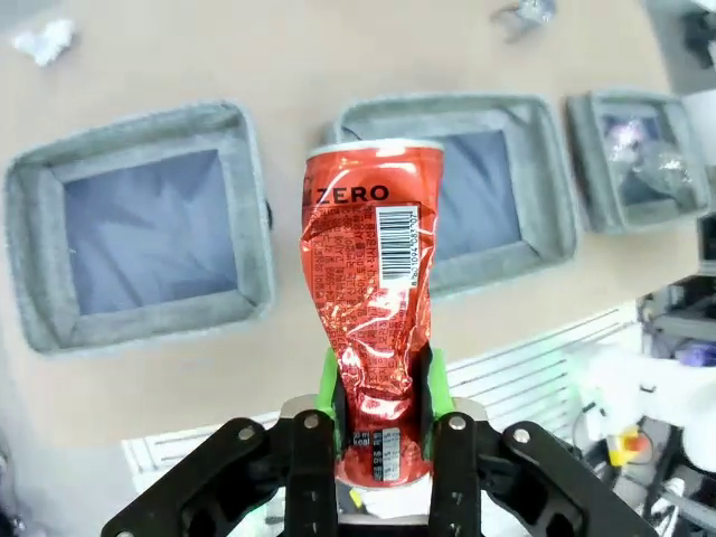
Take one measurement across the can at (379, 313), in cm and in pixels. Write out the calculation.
Real span: about 3.8 cm
Endpoints: (317, 311), (429, 315)
Apparent span = sqrt((429 - 317)^2 + (315 - 311)^2) = 112 px
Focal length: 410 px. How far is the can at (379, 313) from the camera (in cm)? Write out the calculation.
Depth = focal length * real span / apparent span = 410 * 3.8 / 112 = 13.9 cm
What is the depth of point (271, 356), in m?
0.46
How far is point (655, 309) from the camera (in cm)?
165.2
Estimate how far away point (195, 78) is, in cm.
41.9
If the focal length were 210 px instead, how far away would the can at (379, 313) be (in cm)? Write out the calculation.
Depth = focal length * real span / apparent span = 210 * 3.8 / 112 = 7.1 cm
